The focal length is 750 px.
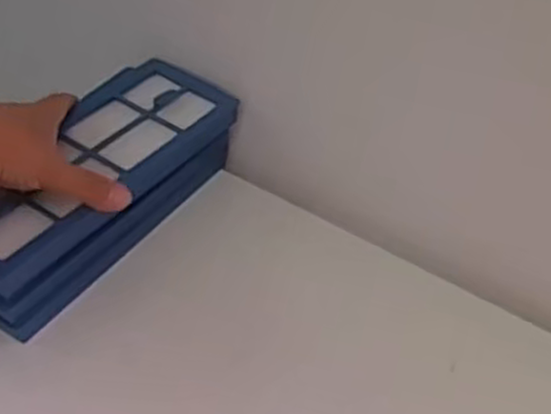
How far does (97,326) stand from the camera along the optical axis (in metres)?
0.529

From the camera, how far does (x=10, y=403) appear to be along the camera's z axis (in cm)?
49.7

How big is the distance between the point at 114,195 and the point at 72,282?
0.076m

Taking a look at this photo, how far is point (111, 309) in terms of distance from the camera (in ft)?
1.754

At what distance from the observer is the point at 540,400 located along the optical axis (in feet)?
1.527

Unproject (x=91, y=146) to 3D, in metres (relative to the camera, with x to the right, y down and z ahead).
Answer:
(-0.123, -0.042, 0.524)

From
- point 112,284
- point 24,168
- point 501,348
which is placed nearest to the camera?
point 24,168

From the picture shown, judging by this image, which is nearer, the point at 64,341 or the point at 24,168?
the point at 24,168

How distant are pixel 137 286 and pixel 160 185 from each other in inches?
2.81

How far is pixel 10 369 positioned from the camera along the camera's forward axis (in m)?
0.498

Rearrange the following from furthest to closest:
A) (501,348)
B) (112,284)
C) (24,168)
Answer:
(112,284)
(501,348)
(24,168)

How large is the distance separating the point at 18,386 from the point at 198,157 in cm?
19.3

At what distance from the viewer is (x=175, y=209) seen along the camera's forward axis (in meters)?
0.580

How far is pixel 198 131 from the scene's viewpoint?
21.71 inches

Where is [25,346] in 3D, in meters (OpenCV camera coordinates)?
(-0.155, 0.086, 0.506)

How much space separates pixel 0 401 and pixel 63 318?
0.199 feet

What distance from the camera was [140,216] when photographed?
0.545 metres

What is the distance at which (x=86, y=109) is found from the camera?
0.557m

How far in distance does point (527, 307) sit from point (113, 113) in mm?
320

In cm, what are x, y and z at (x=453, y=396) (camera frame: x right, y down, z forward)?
(11.5, 12.2, 48.6)

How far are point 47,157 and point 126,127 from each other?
106mm

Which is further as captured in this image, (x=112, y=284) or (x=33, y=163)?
(x=112, y=284)

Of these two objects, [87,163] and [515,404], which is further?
[87,163]
